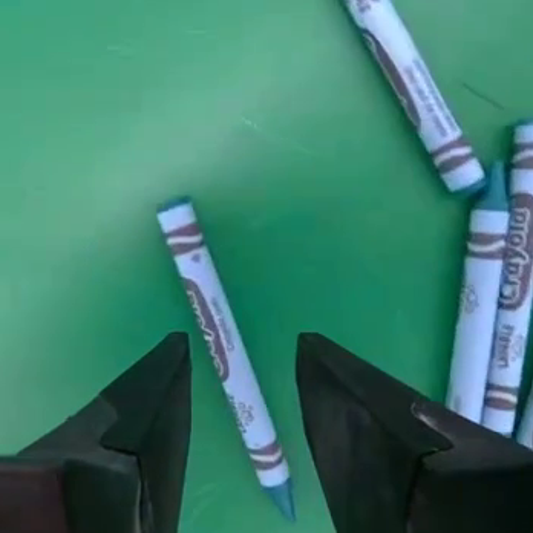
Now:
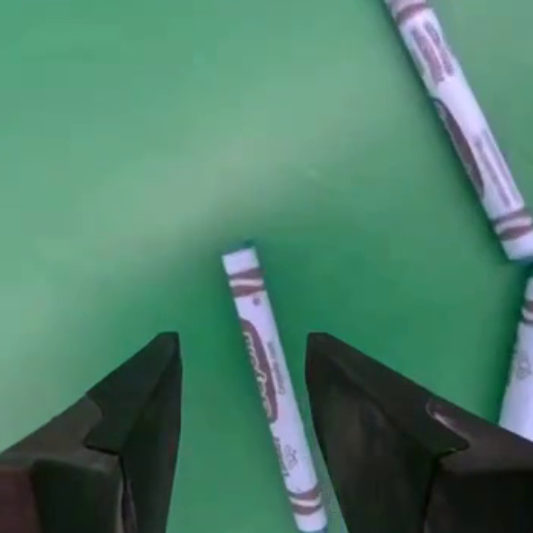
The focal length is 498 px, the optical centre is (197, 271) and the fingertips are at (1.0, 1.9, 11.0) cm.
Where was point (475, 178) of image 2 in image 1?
[410, 110]
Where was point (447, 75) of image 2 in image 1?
[373, 2]
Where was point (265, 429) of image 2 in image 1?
[219, 387]
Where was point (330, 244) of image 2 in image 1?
[270, 195]
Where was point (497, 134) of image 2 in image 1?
[428, 62]
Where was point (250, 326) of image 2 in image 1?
[193, 285]
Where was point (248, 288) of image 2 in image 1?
[187, 246]
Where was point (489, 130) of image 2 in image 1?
[421, 60]
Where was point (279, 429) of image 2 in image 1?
[232, 387]
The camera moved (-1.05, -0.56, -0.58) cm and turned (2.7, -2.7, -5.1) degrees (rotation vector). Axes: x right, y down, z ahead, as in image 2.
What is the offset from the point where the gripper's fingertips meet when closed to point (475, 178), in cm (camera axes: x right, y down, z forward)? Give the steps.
Match in image 1: (410, 110)
Lens distortion: small
Corrected for the turn = (410, 110) rotated by (-2.7, 2.7, 5.1) degrees = (448, 153)
Disparity in x = 448 − 475 = -27 px
Pixels from centre = 448 − 197 = 251 px
Depth = (focal length × move right − pixels from centre × move ahead) / disparity = (498 × (-1.05) − 251 × (-0.58)) / (-27) = (-522.9 − (-145.58)) / (-27) = -377.32 / (-27) = 14.0 cm
Right of the camera = (x − centre x) × depth / focal length = (475 − 197) × 14.0 / 498 = 7.8 cm
Down from the camera = (y − centre y) × depth / focal length = (178 − 271) × 14.0 / 498 = -2.6 cm
From the fingertips = (right, down, depth) − fingertips = (7.8, -2.6, 14.0) − (1.0, 1.9, 11.0) = (6.8, -4.5, 3.0) cm
Between the fingers? no
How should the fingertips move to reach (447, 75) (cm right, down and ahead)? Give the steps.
Match in image 1: (373, 2)
Lens distortion: small
Corrected for the turn = (373, 2) rotated by (-2.7, 2.7, 5.1) degrees = (418, 44)
Disparity in y = 44 − 75 = -31 px
Pixels from centre = 44 − 271 = -227 px
Depth = (focal length × move down − pixels from centre × move ahead) / disparity = (498 × (-0.56) − (-227) × (-0.58)) / (-31) = (-278.88 − 131.66) / (-31) = -410.54 / (-31) = 13.2 cm
Right of the camera = (x − centre x) × depth / focal length = (447 − 197) × 13.2 / 498 = 6.6 cm
Down from the camera = (y − centre y) × depth / focal length = (75 − 271) × 13.2 / 498 = -5.2 cm
From the fingertips = (right, down, depth) − fingertips = (6.6, -5.2, 13.2) − (1.0, 1.9, 11.0) = (5.6, -7.1, 2.2) cm
Between the fingers? no
